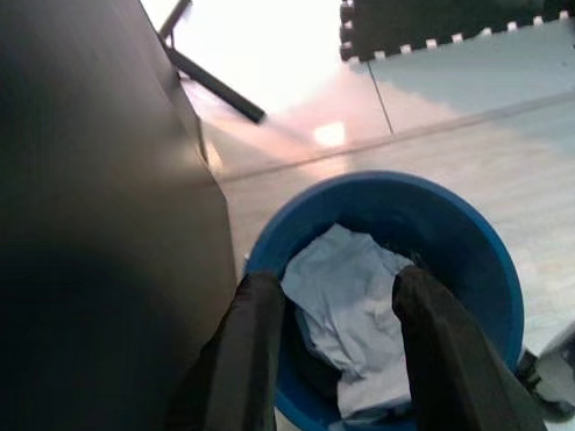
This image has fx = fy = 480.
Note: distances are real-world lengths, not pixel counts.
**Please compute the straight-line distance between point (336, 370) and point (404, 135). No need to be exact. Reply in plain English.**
I get 0.44 metres.

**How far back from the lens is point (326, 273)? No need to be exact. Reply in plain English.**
Around 0.62 metres.

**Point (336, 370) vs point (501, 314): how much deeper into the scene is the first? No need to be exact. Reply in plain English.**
Estimated 0.13 metres.

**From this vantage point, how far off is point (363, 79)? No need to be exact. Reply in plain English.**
Roughly 0.90 metres from the viewpoint.

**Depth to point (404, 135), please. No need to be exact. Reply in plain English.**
It's roughly 0.85 metres from the lens.

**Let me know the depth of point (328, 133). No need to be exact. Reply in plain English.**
Roughly 0.87 metres.

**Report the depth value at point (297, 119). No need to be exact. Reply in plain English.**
It's about 0.88 metres away.

